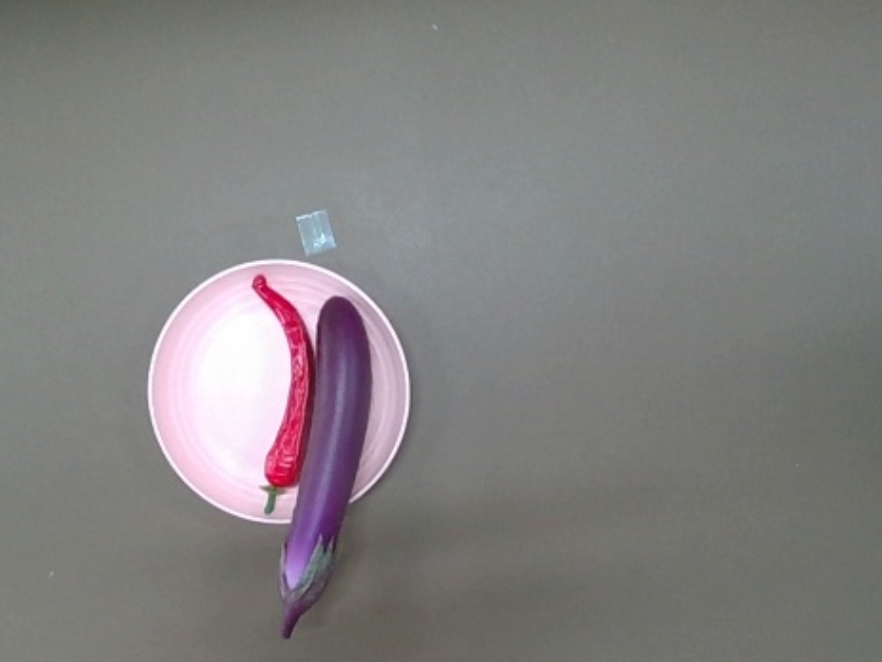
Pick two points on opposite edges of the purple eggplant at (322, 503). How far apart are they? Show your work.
Physical span ~ 23.2 cm
Edge pixels: (305, 612), (353, 305)
Span in the image = sqrt((353 - 305)**2 + (612 - 305)**2) = 311 px
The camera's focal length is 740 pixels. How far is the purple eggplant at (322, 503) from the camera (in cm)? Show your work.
Depth = focal length * physical span / span in the image = 740 * 23.2 / 311 = 55.2 cm
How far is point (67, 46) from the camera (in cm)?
56.3
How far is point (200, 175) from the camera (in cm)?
56.6
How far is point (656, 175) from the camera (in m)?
0.545
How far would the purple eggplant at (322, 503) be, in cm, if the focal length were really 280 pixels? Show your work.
Depth = focal length * physical span / span in the image = 280 * 23.2 / 311 = 20.9 cm
